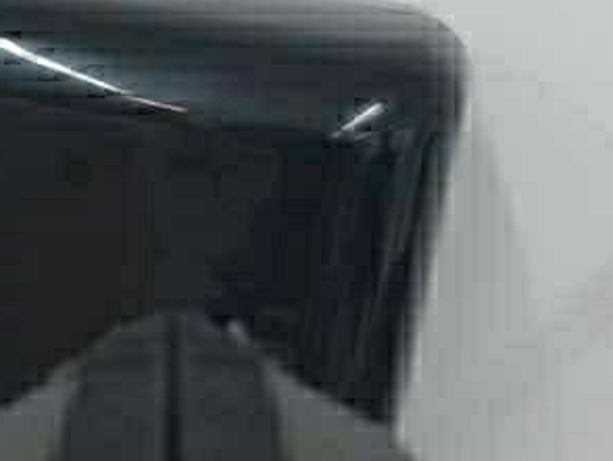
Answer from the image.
[request] How far does the camera sit from the towel dispenser at [86, 245]?
[reply] approximately 53.5 centimetres
[request] How far does the camera sit from the spot at [284, 222]?
[reply] approximately 53.1 centimetres
[request] How far does the camera sit from the spot at [307, 299]?
[reply] approximately 54.1 centimetres
[request] How far does the camera sit from the spot at [130, 86]?
[reply] approximately 52.5 centimetres
[request] How far does the camera sit from the spot at [11, 372]?
[reply] approximately 55.1 centimetres
[request] How far does the camera sit from the spot at [591, 195]?
[reply] approximately 68.7 centimetres
[request] Who is nearer to the camera, the spot at [163, 84] or the spot at [386, 15]?
[reply] the spot at [163, 84]
